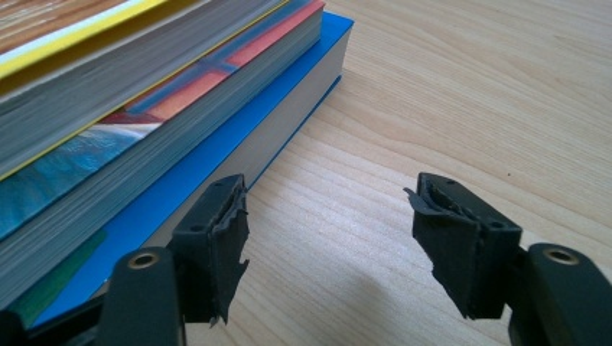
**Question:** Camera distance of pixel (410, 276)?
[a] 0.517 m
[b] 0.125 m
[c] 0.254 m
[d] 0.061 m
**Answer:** b

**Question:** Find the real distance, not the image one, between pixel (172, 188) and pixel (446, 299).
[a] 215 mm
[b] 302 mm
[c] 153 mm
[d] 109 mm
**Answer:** d

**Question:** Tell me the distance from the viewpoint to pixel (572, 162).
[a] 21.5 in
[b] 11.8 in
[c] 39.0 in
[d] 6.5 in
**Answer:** d

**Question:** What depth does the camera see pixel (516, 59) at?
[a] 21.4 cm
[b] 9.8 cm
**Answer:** a

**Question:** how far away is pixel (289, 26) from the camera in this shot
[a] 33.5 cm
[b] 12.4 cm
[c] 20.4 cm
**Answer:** b

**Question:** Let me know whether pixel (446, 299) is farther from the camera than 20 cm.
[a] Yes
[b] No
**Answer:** b

